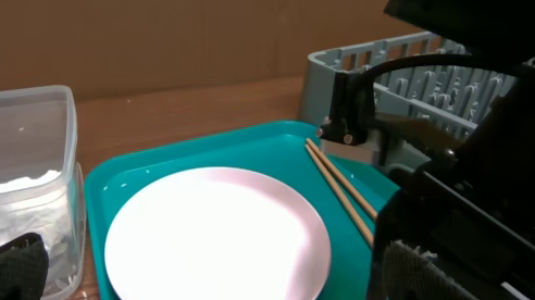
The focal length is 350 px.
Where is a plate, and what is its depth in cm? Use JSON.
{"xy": [218, 241], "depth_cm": 31.2}
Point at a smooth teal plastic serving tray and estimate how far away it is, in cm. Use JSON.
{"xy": [261, 148], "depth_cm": 45.4}
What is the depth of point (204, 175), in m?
0.37
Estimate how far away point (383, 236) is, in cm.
16.9
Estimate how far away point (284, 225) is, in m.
0.33
